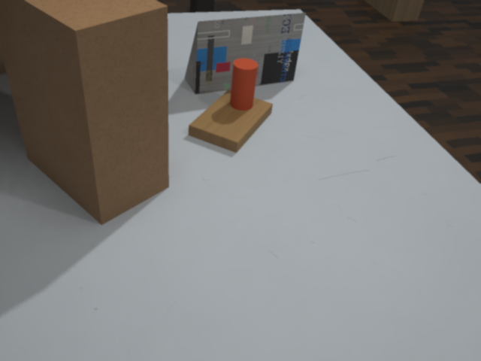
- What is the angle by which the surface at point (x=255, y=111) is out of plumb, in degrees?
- 89 deg
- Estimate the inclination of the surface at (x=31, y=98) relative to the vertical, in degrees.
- 0 deg
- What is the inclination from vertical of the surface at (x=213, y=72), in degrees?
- 0 deg
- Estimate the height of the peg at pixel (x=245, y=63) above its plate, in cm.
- 4 centimeters
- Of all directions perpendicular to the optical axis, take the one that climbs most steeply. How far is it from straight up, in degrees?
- 40 deg
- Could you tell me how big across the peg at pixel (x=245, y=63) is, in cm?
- 2 centimeters
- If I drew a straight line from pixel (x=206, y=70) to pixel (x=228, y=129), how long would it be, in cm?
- 8 centimeters
